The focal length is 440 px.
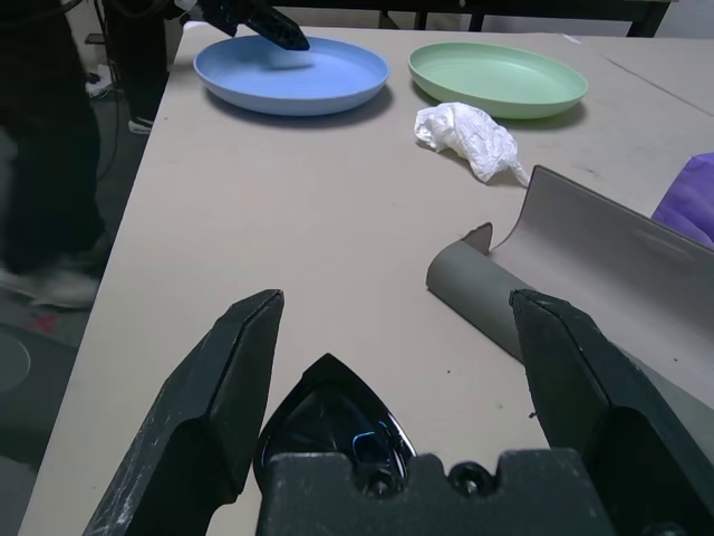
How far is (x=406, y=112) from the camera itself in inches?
16.97

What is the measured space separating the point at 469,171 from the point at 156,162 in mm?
238

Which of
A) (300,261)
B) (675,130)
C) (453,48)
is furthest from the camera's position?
(453,48)

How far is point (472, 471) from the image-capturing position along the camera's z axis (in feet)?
0.200

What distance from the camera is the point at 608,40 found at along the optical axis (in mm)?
739

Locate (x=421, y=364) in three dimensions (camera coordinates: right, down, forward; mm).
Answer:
(33, 45, 207)

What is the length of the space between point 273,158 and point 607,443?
0.303 metres

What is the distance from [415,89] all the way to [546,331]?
43.0cm

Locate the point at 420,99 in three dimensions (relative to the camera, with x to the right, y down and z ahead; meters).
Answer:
(0.072, -0.177, 0.459)

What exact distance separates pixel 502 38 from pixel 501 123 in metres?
0.344

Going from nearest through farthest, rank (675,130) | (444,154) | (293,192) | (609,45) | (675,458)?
(675,458), (293,192), (444,154), (675,130), (609,45)

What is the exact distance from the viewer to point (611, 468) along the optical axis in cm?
8.1

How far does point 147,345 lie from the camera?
200 millimetres

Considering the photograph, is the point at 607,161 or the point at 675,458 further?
the point at 607,161

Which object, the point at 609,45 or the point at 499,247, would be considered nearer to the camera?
the point at 499,247

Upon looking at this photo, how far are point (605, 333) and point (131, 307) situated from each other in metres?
0.244

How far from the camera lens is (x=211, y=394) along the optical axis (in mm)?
81

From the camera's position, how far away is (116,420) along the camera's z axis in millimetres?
173

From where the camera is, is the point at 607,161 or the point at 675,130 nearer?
the point at 607,161

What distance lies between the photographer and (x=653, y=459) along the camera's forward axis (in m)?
0.072

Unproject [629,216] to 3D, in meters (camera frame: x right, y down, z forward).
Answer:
(0.144, -0.028, 0.226)

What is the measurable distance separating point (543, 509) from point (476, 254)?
0.609ft

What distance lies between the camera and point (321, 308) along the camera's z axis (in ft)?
0.749
